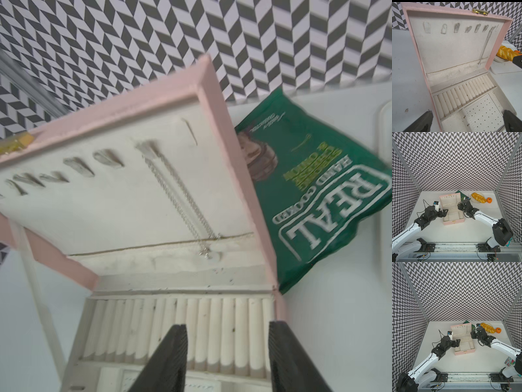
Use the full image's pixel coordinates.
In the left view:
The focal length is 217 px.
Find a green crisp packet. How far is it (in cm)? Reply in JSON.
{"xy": [325, 189], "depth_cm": 27.2}
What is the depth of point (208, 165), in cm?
13.6
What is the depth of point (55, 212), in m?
0.196
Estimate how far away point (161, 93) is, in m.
0.098
